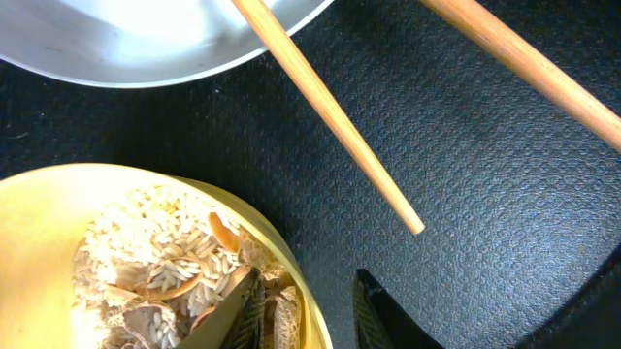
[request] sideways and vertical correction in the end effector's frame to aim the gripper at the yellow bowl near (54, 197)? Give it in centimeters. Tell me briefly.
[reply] You'd move 7.7 centimetres left and 2.4 centimetres up.
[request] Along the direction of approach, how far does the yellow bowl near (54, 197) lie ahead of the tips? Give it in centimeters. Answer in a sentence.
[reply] The forward distance from the fingertips along the approach axis to the yellow bowl near (54, 197) is 1.1 centimetres.
